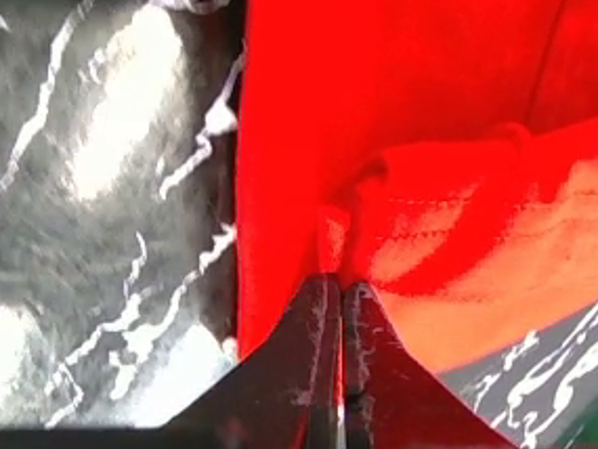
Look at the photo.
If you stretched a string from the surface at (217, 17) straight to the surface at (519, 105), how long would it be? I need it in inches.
4.0 in
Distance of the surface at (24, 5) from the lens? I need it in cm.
15.0 cm
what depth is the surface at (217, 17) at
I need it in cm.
17.1 cm
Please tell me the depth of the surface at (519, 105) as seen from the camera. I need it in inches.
9.1 in
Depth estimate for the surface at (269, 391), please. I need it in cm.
9.5 cm
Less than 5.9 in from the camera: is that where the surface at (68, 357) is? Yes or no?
no
